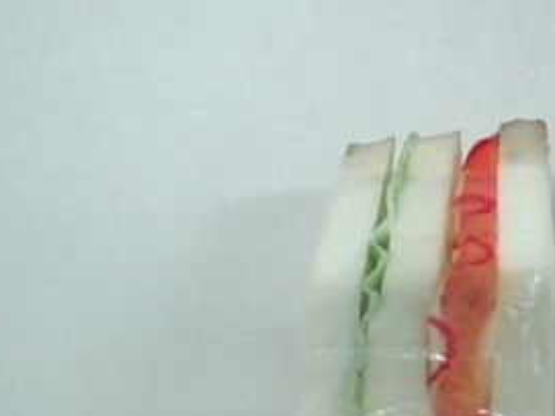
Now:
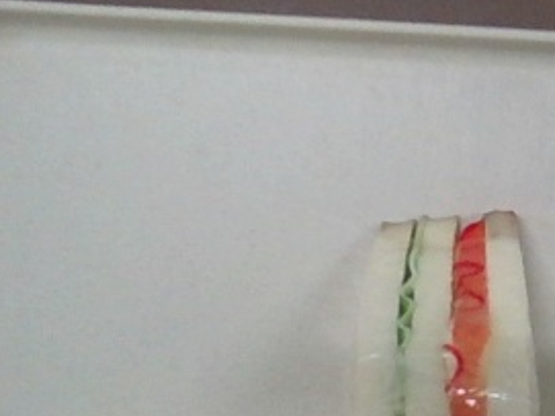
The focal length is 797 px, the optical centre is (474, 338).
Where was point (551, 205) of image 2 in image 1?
[536, 87]
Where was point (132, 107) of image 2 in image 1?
[47, 24]
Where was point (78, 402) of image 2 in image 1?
[36, 367]
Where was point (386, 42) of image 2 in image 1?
out of view
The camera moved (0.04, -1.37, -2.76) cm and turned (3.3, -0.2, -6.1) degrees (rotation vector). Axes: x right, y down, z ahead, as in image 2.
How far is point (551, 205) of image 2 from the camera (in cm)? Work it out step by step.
Same point in image 1: (536, 87)
Lens distortion: small
Corrected for the turn = (536, 87) rotated by (-3.3, 0.2, 6.1) degrees = (561, 144)
Parallax in y = 144 - 205 = -61 px
Pixels from centre = 144 - 338 = -194 px
Depth = (focal length * move down - pixels from centre * move ahead) / parallax = (797 * (-1.37) - (-194) * (-2.76)) / (-61) = (-1091.89 - 535.44) / (-61) = -1627.33 / (-61) = 26.7 cm
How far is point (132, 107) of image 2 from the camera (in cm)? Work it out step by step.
Same point in image 1: (47, 24)
Lens distortion: small
Corrected for the turn = (47, 24) rotated by (-3.3, 0.2, 6.1) degrees = (92, 34)
Parallax in y = 34 - 107 = -73 px
Pixels from centre = 34 - 338 = -304 px
Depth = (focal length * move down - pixels from centre * move ahead) / parallax = (797 * (-1.37) - (-304) * (-2.76)) / (-73) = (-1091.89 - 839.04) / (-73) = -1930.93 / (-73) = 26.5 cm
